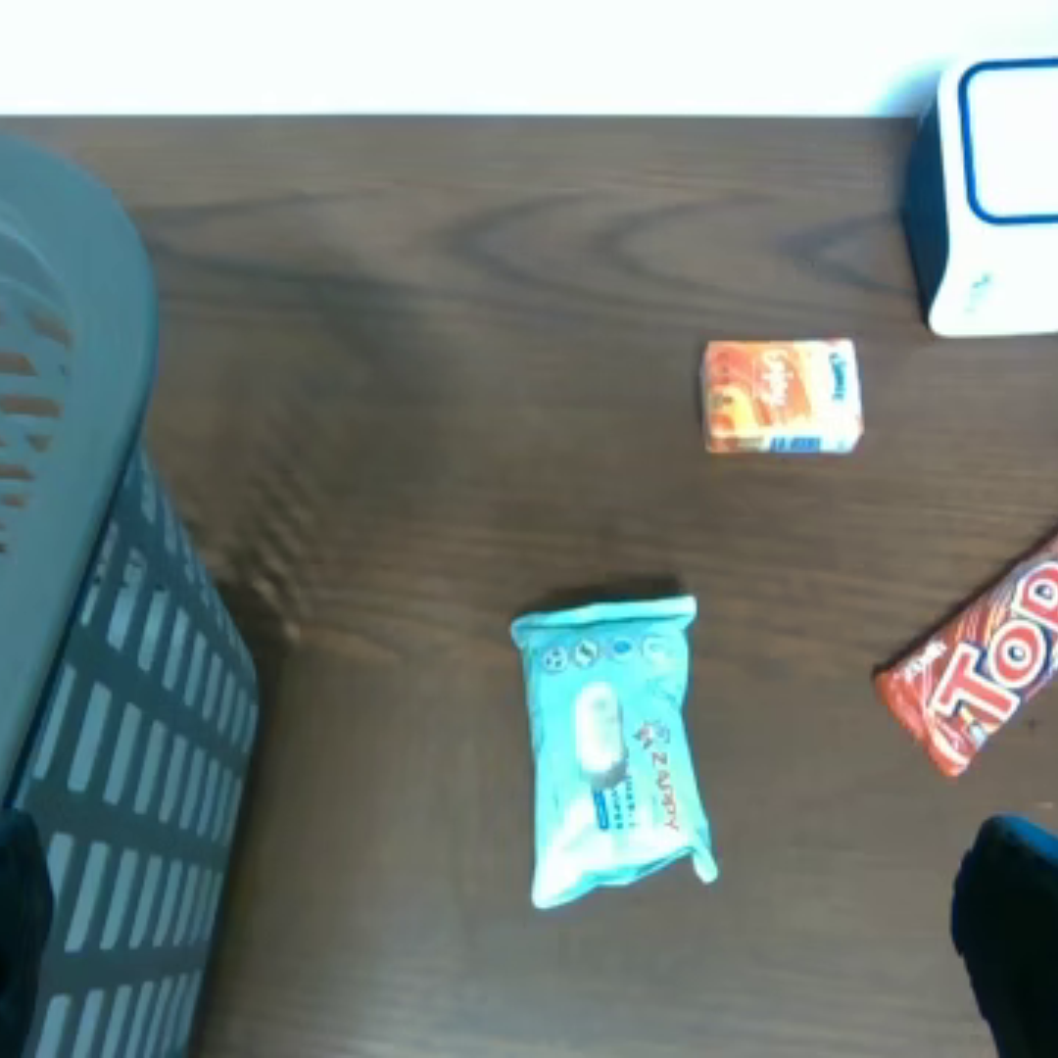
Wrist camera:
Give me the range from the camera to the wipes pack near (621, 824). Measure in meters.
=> About 0.392 m.
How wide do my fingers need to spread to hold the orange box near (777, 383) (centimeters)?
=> About 7.6 cm.
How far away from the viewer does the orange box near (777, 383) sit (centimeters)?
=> About 47.7 cm.
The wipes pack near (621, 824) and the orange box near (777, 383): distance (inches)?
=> About 9.1 in.
